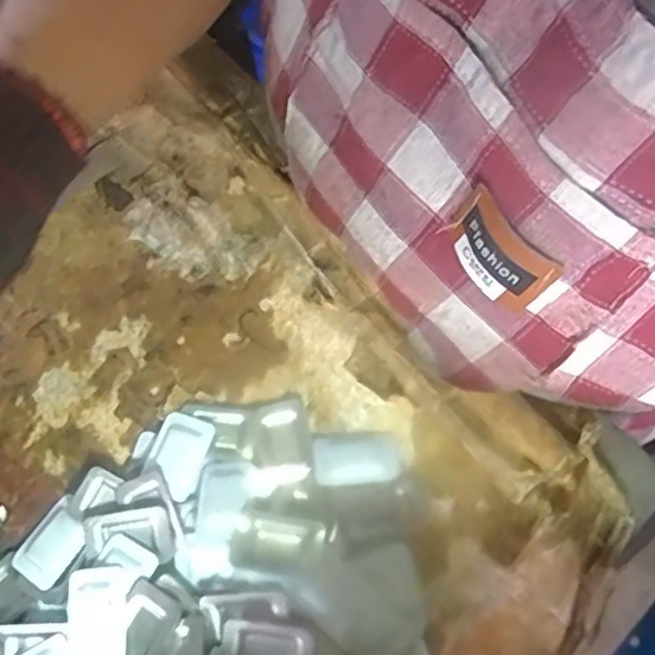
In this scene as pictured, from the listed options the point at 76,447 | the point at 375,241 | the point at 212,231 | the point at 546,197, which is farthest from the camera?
the point at 212,231

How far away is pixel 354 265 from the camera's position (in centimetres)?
35.8

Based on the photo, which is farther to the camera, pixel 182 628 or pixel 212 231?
pixel 212 231

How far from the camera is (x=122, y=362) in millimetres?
357

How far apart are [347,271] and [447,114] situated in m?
0.133

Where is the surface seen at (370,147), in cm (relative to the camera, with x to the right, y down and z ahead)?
(1.7, -7.1, 27.0)

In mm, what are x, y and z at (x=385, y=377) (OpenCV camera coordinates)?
(29, 26, 347)

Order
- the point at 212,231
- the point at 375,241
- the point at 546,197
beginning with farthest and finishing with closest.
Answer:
the point at 212,231 → the point at 375,241 → the point at 546,197

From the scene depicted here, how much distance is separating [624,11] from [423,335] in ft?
0.554

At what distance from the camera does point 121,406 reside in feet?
1.142

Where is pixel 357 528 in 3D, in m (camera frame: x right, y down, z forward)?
(0.014, 0.094, 0.317)

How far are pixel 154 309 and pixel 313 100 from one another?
148 mm

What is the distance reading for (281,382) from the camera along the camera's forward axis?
353 mm

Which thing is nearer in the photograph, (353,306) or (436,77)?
(436,77)

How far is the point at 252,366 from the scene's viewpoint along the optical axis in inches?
14.02

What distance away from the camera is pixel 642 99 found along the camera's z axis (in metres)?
0.186

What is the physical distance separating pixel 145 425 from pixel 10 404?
71 millimetres

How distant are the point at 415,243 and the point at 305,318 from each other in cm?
10.0

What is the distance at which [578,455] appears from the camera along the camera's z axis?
0.956 feet

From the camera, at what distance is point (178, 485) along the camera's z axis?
0.326 m

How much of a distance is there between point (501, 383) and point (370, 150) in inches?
4.35

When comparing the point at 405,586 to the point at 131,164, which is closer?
the point at 405,586

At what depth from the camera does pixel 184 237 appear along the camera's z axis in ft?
1.260
